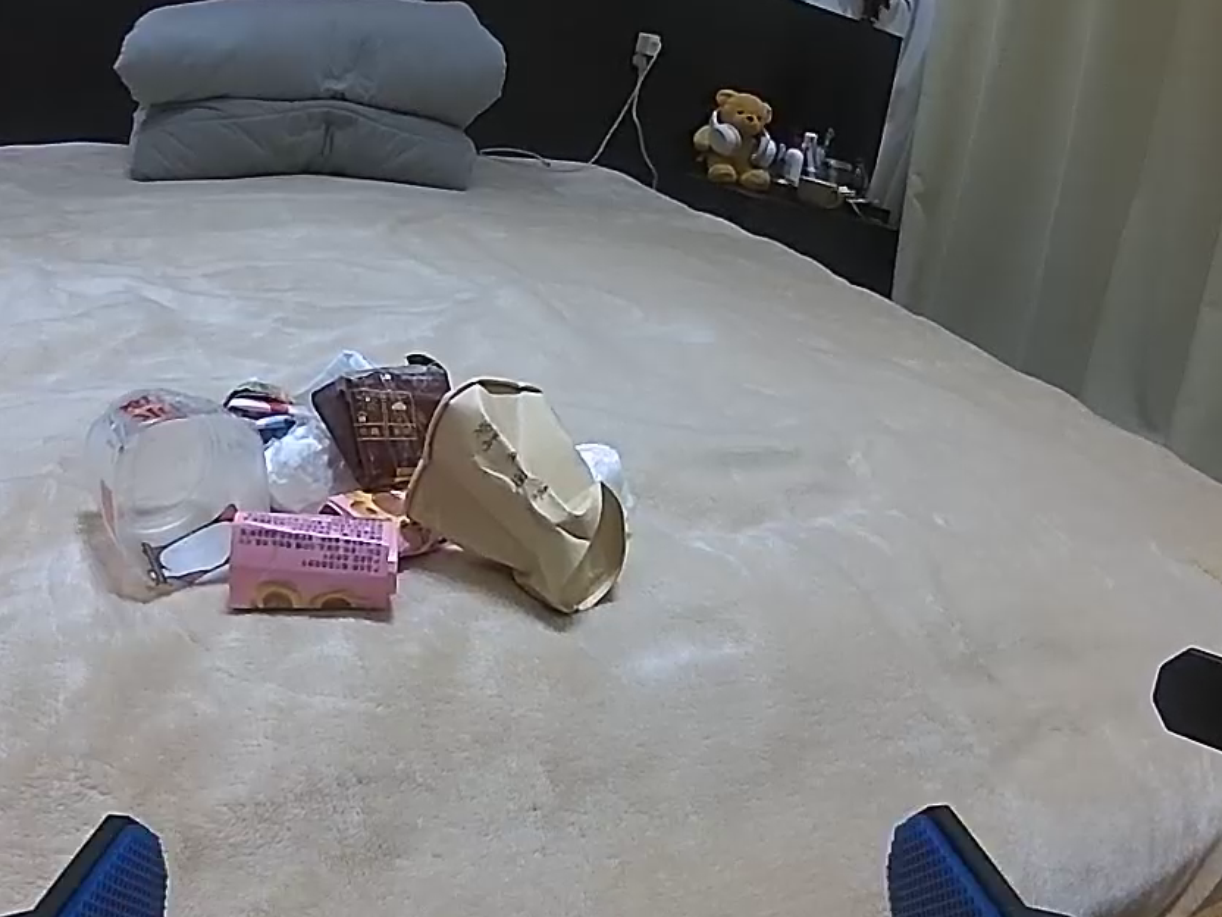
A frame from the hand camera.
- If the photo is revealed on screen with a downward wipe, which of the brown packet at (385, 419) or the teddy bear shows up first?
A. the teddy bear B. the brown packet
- A. the teddy bear
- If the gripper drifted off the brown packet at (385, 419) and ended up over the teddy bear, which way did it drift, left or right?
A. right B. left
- A. right
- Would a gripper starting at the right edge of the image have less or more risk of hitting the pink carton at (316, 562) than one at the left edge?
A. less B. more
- A. less
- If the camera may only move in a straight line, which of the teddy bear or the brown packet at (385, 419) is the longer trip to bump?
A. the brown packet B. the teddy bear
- B. the teddy bear
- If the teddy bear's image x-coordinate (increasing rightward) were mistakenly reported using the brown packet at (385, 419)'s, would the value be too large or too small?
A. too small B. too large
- A. too small
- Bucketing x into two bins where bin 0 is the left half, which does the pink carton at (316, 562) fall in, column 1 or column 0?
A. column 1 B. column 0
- B. column 0
